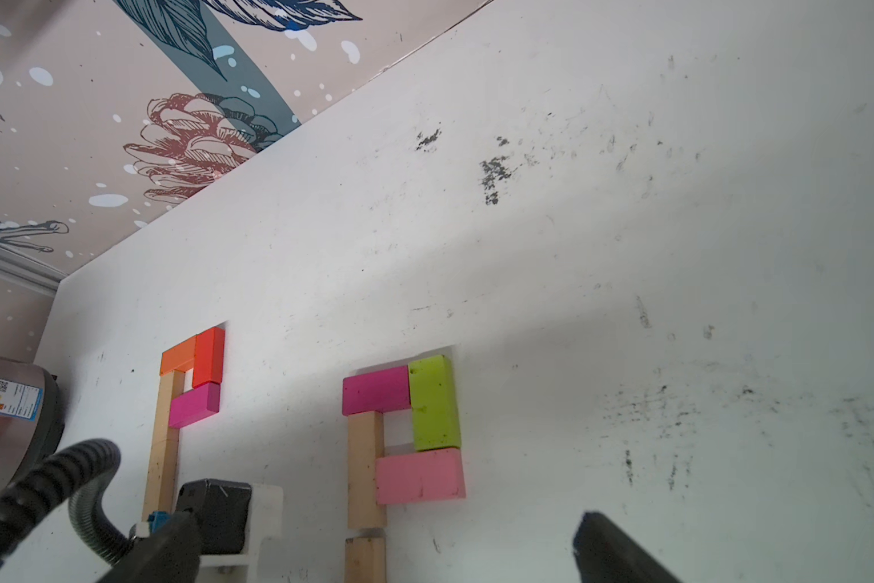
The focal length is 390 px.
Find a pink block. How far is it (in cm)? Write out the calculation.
Location: (422, 476)
Endpoints: (376, 480), (463, 472)
Size in pixels = √((463 − 376)² + (480 − 472)²) = 87 px
Physical size ≈ 6.2 cm
Depth = focal length × physical size ÷ size in pixels = 390 × 6.2 ÷ 87 = 27.8 cm
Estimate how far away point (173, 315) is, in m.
0.51
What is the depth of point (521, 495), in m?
0.24
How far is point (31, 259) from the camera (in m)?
0.75
